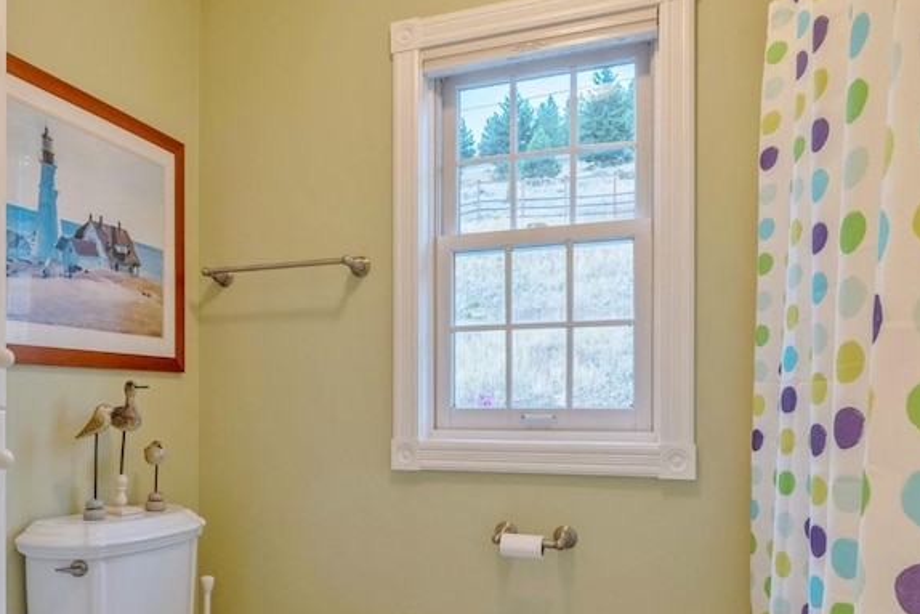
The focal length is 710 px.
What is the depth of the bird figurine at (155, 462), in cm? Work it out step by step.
Edge pixels: (154, 440), (154, 511)
Real size ≈ 18.3 cm
Size in pixels = 511 - 440 = 71 px
Depth = focal length * real size / size in pixels = 710 * 18.3 / 71 = 183.0 cm
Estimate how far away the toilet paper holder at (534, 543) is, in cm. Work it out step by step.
Edge pixels: (491, 539), (576, 544)
Real size ≈ 21.4 cm
Size in pixels = sqrt((576 - 491)^2 + (544 - 539)^2) = 85 px
Depth = focal length * real size / size in pixels = 710 * 21.4 / 85 = 178.8 cm
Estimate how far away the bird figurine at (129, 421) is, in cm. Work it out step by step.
Edge pixels: (147, 387), (118, 469)
Real size ≈ 21.5 cm
Size in pixels = sqrt((147 - 118)^2 + (469 - 387)^2) = 87 px
Depth = focal length * real size / size in pixels = 710 * 21.5 / 87 = 175.5 cm
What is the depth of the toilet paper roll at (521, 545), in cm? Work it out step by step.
Edge pixels: (497, 544), (544, 549)
Real size ≈ 11.7 cm
Size in pixels = sqrt((544 - 497)^2 + (549 - 544)^2) = 47 px
Depth = focal length * real size / size in pixels = 710 * 11.7 / 47 = 176.7 cm
